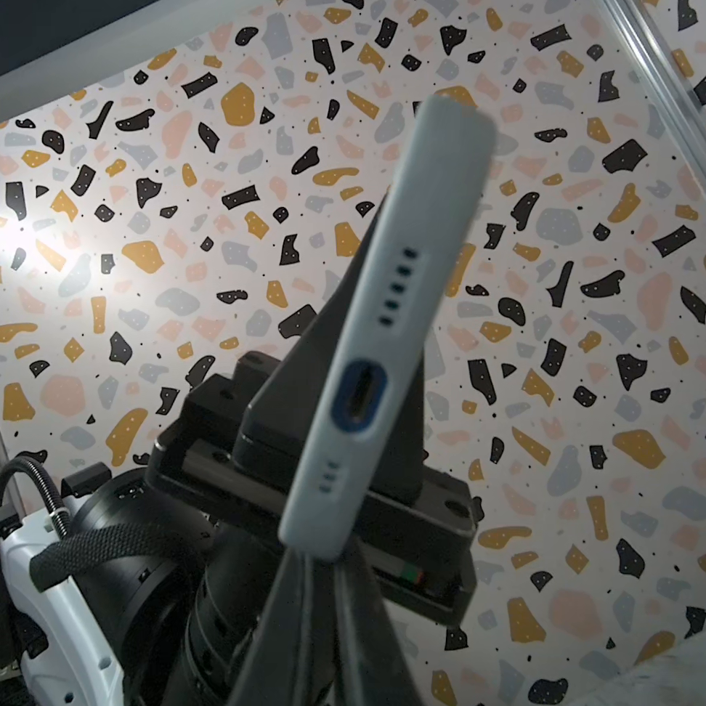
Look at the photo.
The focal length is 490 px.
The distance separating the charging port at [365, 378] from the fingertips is 5 centimeters.
